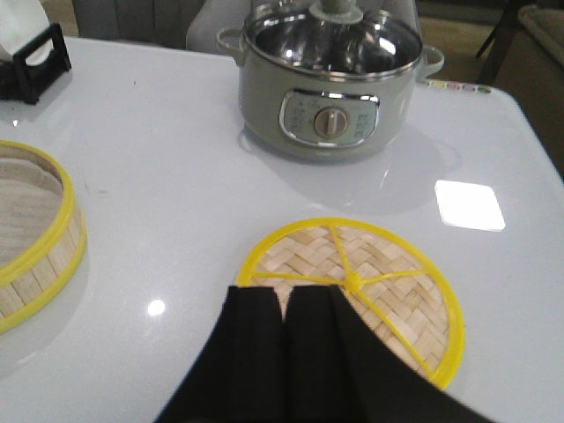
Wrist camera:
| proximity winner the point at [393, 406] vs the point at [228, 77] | the point at [393, 406] |
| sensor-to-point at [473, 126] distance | 711 millimetres |
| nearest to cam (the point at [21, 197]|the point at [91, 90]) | the point at [21, 197] |
